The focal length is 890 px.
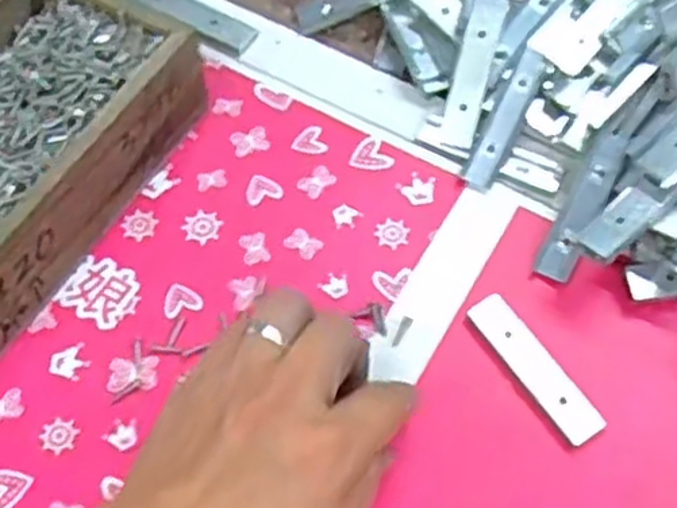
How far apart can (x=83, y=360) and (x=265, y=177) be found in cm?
12.9

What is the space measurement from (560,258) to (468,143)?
0.08m

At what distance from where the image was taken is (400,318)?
1.398 ft

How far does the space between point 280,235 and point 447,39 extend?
0.15 metres

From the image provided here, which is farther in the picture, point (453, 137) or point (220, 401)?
point (453, 137)

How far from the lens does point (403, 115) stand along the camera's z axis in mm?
486

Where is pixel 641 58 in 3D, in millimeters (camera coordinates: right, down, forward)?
(153, -99, 444)

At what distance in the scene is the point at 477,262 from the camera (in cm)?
44.2

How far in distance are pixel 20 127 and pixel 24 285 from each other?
0.267 ft

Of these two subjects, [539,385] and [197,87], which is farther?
[197,87]

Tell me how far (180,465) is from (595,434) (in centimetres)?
18.7

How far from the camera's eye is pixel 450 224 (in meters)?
0.45

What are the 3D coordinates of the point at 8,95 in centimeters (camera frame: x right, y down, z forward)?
(-16.0, -7.7, 44.4)

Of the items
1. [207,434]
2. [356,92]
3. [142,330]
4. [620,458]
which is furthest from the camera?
[356,92]

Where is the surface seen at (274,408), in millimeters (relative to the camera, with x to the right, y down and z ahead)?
(-22, 54, 315)

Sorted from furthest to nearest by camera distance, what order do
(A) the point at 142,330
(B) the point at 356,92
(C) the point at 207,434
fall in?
(B) the point at 356,92 → (A) the point at 142,330 → (C) the point at 207,434

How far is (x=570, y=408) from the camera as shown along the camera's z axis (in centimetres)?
39.8

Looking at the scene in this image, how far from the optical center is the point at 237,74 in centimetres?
50.2

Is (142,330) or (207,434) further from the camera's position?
(142,330)

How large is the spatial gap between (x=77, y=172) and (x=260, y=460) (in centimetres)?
17.1

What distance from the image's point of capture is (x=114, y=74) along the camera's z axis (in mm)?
428

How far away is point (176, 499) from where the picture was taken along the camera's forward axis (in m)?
0.31

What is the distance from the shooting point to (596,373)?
0.41 metres
